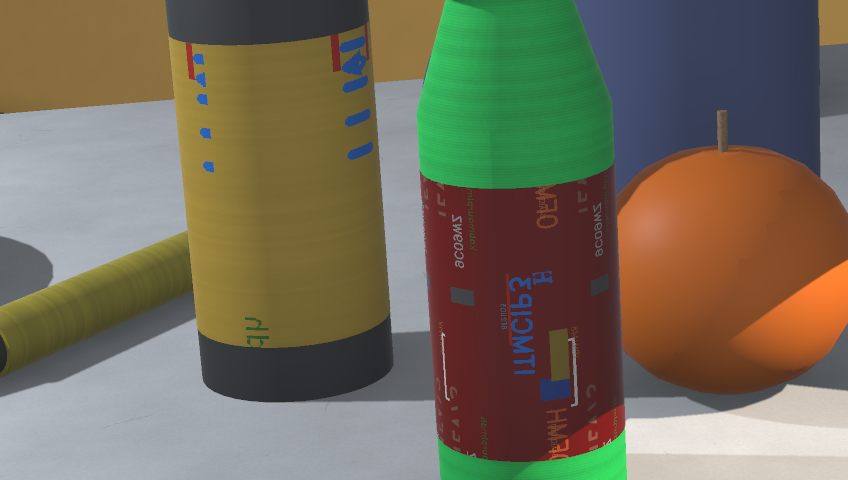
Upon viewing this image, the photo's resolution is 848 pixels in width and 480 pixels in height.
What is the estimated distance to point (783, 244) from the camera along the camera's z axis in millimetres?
493

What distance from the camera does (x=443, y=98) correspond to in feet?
1.435

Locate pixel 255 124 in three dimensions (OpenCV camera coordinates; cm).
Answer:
(-4.2, -2.9, 51.9)

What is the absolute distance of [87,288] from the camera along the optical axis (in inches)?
23.32

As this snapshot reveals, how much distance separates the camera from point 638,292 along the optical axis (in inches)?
19.78

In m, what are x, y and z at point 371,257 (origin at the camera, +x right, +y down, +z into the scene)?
(-0.014, 0.005, 0.542)

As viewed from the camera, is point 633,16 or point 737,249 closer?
point 737,249

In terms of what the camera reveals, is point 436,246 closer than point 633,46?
Yes

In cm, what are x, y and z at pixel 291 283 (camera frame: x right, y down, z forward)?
(-3.4, 1.1, 53.0)

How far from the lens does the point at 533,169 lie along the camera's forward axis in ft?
1.420

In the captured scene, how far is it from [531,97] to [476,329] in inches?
2.05

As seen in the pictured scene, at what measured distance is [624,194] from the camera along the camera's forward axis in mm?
518

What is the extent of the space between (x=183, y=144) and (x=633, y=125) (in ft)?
0.415

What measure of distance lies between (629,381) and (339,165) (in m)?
0.093

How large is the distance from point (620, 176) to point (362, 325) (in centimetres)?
9.0

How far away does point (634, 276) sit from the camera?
0.503 meters

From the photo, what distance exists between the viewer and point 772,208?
496 millimetres

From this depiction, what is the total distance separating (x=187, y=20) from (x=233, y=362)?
3.53 inches

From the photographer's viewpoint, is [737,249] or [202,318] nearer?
[737,249]

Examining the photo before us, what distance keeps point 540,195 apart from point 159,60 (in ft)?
11.058

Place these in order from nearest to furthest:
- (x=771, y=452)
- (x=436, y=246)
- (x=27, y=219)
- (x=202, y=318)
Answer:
(x=436, y=246) → (x=771, y=452) → (x=202, y=318) → (x=27, y=219)

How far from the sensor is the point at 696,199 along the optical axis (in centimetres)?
49.9

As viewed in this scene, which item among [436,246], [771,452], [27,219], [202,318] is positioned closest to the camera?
[436,246]
